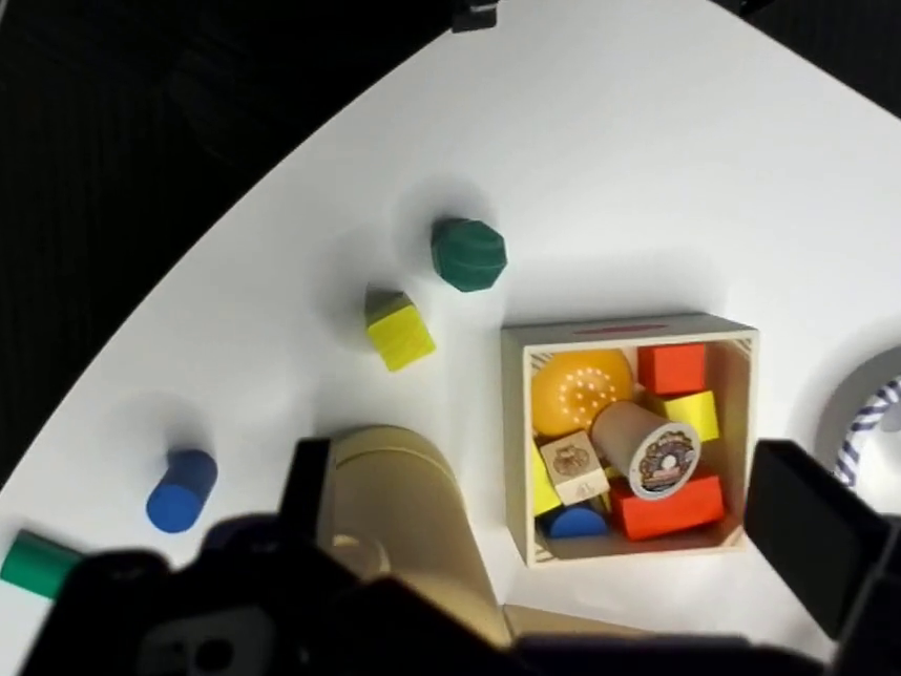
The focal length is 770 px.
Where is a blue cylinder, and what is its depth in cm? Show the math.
Position in the image: (182, 490)
Endpoints: (160, 481), (206, 500)
Apparent size = √((206 − 160)² + (500 − 481)²) = 50 px
True size ≈ 2.8 cm
Depth = focal length × true size / apparent size = 770 × 2.8 / 50 = 43.1 cm
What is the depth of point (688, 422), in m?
0.466
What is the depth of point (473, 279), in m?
0.426
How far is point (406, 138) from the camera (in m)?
0.450
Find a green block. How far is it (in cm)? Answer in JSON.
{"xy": [469, 255], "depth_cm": 42.1}
